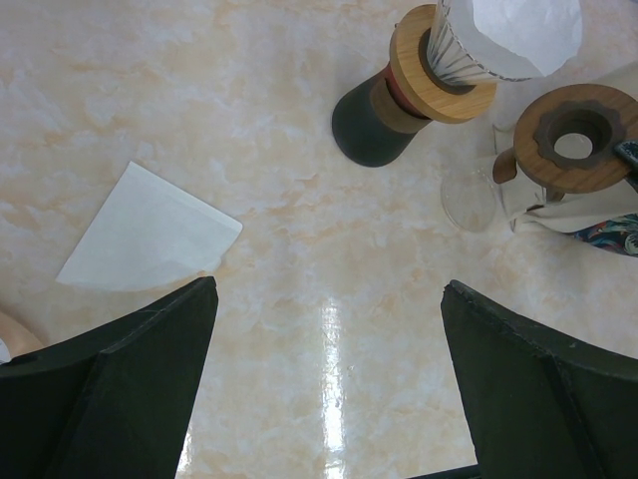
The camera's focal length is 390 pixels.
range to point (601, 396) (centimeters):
6
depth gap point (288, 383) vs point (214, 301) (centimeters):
22
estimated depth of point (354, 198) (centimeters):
43
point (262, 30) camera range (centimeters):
42
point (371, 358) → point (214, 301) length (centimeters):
28
